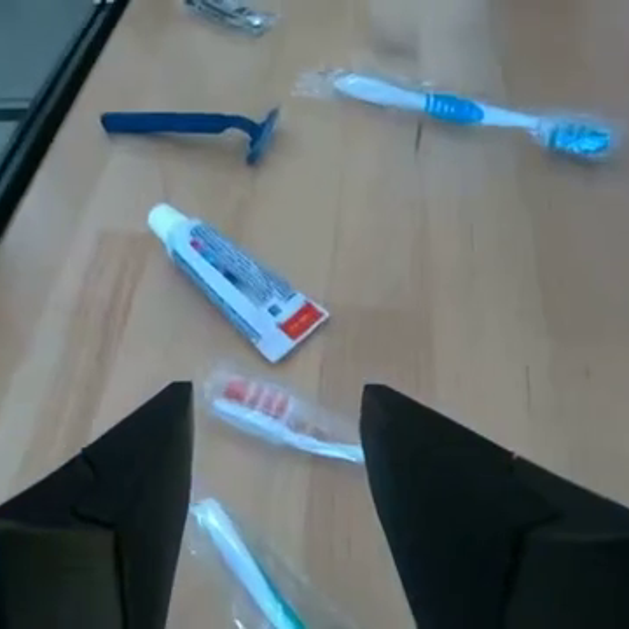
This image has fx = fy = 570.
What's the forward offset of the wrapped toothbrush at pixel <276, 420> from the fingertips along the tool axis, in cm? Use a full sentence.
Along the tool axis, the wrapped toothbrush at pixel <276, 420> sits beyond the tool tip by 9.5cm.
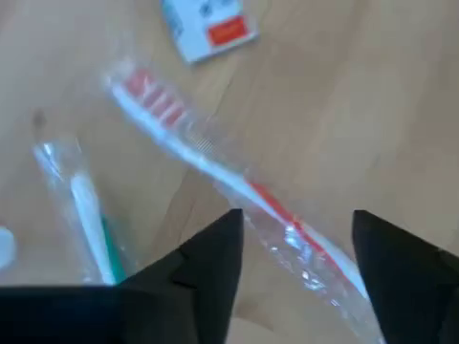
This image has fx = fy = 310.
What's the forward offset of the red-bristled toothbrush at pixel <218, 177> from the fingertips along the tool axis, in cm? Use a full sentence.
Along the tool axis, the red-bristled toothbrush at pixel <218, 177> sits beyond the tool tip by 3.6cm.
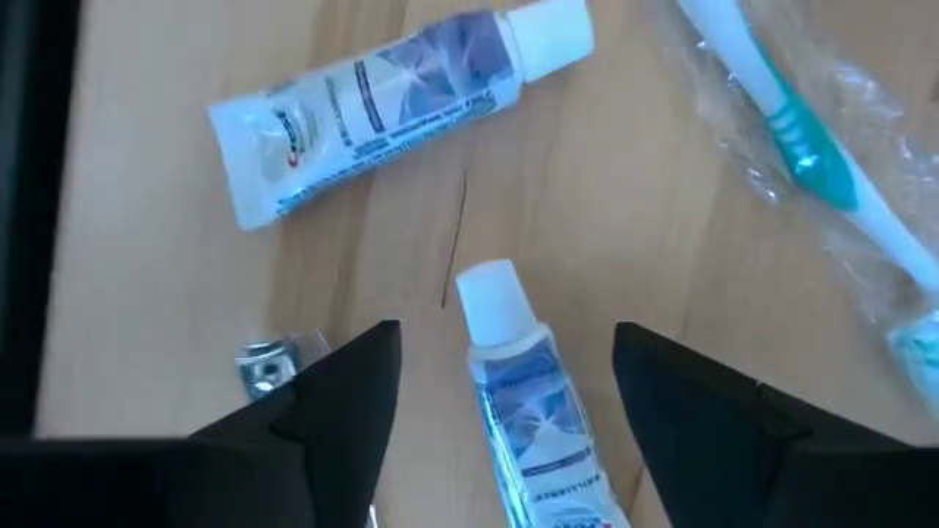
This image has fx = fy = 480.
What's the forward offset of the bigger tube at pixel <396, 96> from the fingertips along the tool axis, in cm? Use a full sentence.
Along the tool axis, the bigger tube at pixel <396, 96> sits beyond the tool tip by 2.4cm.
